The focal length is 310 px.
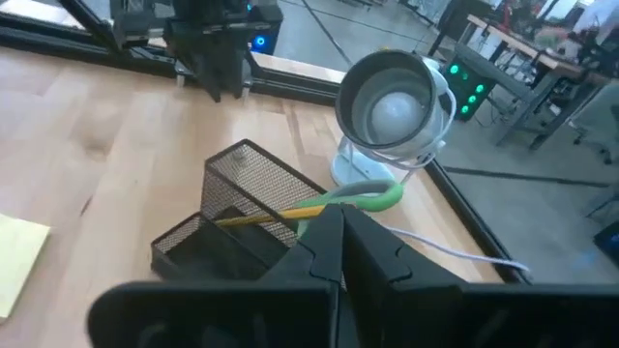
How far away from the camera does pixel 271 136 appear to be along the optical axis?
0.489 m

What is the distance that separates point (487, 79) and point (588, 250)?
66.82 inches

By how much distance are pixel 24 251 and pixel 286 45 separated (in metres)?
3.252

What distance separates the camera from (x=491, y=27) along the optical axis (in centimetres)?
313.0

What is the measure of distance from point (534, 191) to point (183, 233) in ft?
9.843

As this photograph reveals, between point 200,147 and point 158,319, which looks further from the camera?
point 200,147

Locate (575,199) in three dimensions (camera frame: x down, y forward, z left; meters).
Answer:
(0.241, 2.681, -2.301)

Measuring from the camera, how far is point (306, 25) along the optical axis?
12.813 ft

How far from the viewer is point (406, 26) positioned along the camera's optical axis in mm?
4935

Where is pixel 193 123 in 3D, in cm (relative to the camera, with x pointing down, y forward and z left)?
(-7.0, 45.3, 16.5)

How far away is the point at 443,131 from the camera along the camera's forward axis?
375 mm

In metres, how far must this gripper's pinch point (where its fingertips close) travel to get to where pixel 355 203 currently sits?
0.098

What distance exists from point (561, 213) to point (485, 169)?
636 millimetres

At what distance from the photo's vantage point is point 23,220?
25.4 centimetres

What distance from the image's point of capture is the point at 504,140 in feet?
10.495

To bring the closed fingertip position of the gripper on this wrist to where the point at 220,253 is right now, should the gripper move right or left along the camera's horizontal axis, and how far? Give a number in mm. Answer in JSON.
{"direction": "left", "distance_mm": 95}

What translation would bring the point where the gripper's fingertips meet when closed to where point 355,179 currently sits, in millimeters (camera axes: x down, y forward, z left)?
(-8, 345, -57)

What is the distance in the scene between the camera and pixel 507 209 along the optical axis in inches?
87.91

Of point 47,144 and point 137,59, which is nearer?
point 47,144

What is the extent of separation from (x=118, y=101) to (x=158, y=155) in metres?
0.122

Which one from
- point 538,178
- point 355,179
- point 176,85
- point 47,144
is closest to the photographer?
point 47,144

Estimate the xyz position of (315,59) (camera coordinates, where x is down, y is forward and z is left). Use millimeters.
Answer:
(-1135, 3177, -72)

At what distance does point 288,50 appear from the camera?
3131 millimetres

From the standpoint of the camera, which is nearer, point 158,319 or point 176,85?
point 158,319

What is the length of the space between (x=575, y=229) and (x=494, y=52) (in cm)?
200.2

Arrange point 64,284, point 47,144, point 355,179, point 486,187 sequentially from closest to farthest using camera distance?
point 64,284, point 47,144, point 355,179, point 486,187

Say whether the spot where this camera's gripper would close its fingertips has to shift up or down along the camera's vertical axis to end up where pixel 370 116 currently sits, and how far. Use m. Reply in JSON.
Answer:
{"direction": "up", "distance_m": 0.084}
